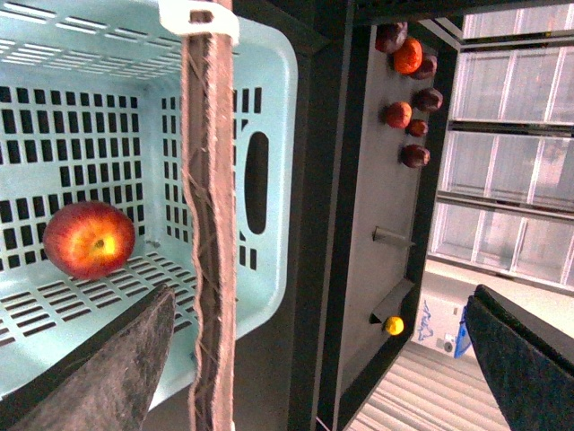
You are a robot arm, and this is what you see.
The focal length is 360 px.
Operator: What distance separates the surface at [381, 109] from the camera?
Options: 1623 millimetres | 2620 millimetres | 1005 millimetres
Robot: 1005 millimetres
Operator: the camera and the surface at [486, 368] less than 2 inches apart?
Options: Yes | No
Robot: No
